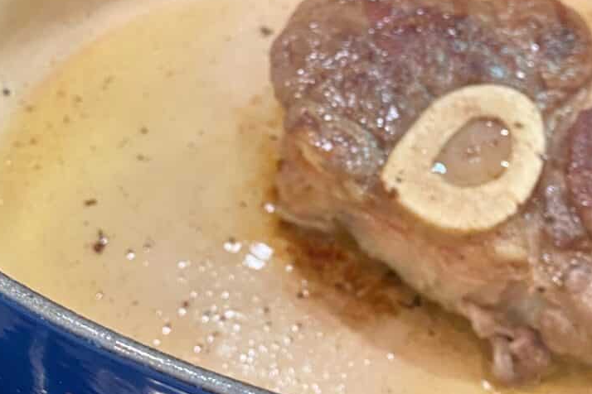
In this image, the depth of the browned meat is roughly 31.8 cm.
In the real scene, the bone marrow center @ column 468, row 158 and the browned meat @ column 586, row 207 are separated by 2.7 cm, point to point.
The estimated depth of the bone marrow center @ column 468, row 158 from the camera is 32.7 cm.
The camera sees the point at column 116, row 14 at a depth of 39.0 cm.
The point at column 351, row 16 is at a depth of 34.8 cm.
The point at column 430, row 368 is at a depth of 32.8 cm.
